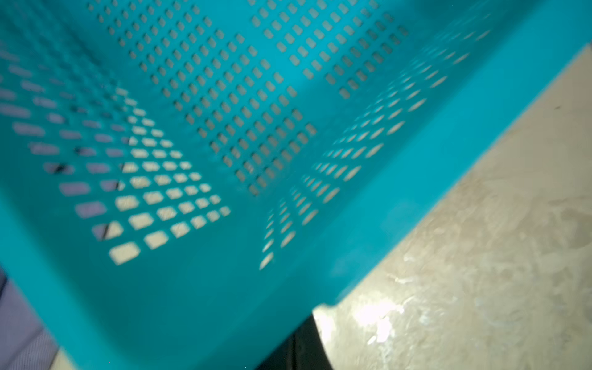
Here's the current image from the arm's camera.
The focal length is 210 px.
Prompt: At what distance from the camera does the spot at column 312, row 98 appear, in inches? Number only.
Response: 6.1

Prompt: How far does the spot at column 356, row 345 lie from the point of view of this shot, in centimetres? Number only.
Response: 15.5

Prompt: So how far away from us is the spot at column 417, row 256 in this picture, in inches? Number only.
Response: 6.1

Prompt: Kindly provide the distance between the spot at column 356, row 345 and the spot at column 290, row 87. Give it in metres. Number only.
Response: 0.187

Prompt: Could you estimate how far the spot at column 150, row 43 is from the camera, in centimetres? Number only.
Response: 16.9

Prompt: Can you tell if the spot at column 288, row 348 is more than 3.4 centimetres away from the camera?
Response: Yes

